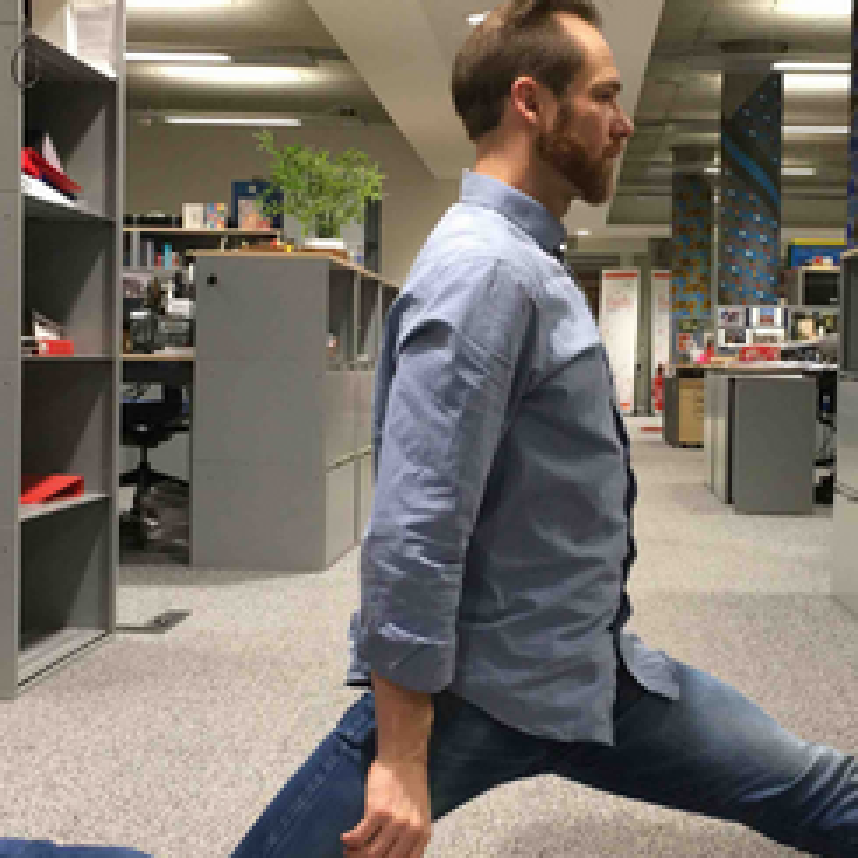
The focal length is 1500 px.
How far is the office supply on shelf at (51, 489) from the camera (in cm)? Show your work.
Edges: (19, 496), (84, 480)
Actual span ~ 17.2 cm
Span in pixels = sqrt((84 - 19)**2 + (496 - 480)**2) = 67 px
Depth = focal length * actual span / span in pixels = 1500 * 17.2 / 67 = 385.1 cm
